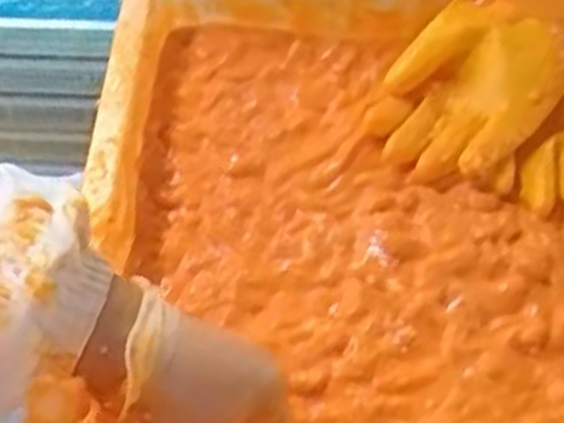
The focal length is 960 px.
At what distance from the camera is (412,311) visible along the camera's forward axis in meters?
0.599

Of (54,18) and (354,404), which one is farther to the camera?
(54,18)

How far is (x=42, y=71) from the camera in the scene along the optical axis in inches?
44.36

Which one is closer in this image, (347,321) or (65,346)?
(65,346)

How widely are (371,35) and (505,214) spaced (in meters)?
0.205

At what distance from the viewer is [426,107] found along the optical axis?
712 millimetres

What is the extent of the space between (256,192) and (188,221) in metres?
0.052

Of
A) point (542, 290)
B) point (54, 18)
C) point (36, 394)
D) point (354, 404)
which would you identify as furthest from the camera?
point (54, 18)

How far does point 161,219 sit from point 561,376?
0.272 metres

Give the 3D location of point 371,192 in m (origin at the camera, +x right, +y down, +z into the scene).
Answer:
(0.060, -0.012, 0.661)

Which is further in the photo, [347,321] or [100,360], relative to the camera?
[347,321]

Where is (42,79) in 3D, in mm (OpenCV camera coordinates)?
(-288, -158, 1133)

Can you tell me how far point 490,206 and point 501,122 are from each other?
6.4 centimetres

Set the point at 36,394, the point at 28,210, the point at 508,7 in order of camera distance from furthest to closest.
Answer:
1. the point at 508,7
2. the point at 36,394
3. the point at 28,210

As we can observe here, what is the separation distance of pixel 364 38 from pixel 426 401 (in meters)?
0.333

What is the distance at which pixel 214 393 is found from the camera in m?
0.433

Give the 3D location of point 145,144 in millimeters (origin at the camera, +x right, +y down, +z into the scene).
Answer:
(-99, -48, 687)

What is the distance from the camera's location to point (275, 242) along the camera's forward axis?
63.9 cm

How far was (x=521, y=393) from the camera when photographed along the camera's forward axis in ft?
1.881

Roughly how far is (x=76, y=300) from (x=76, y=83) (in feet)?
2.524

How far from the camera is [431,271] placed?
2.031 ft

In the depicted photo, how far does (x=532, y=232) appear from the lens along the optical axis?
25.62 inches

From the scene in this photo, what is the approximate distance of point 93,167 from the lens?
23.22 inches
